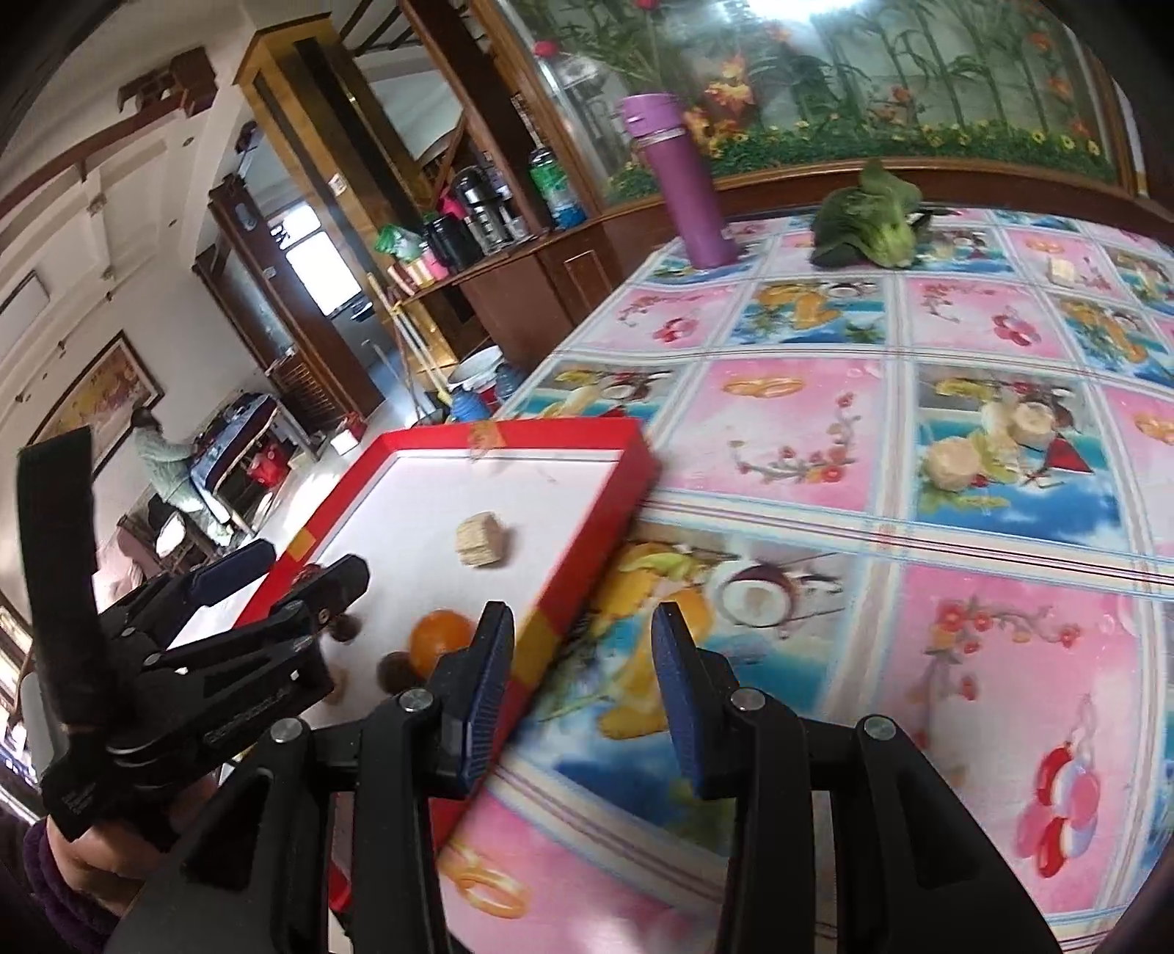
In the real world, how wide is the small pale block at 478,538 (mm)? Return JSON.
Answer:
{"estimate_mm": 27}
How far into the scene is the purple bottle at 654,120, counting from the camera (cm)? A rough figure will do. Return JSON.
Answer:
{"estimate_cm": 34}
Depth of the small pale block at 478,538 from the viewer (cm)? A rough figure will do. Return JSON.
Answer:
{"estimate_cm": 22}
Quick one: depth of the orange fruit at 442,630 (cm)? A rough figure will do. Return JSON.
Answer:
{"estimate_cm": 17}
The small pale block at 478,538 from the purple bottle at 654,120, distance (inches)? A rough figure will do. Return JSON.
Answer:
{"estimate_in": 18}
